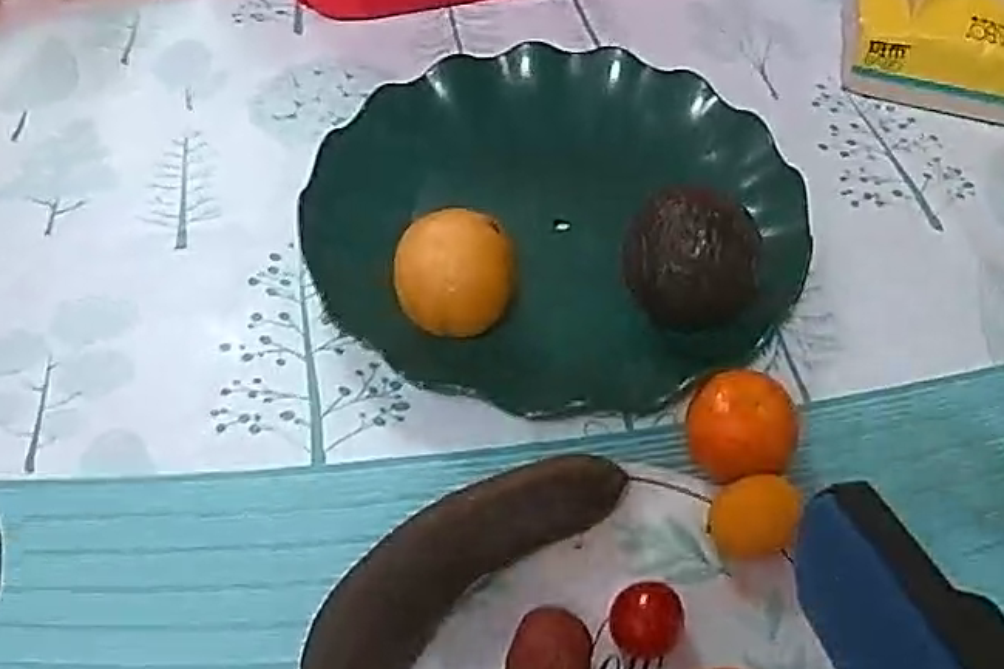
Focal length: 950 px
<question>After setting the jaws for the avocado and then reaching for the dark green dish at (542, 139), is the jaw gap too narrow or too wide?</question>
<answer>too narrow</answer>
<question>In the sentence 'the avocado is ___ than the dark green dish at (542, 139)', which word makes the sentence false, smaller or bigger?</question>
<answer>bigger</answer>
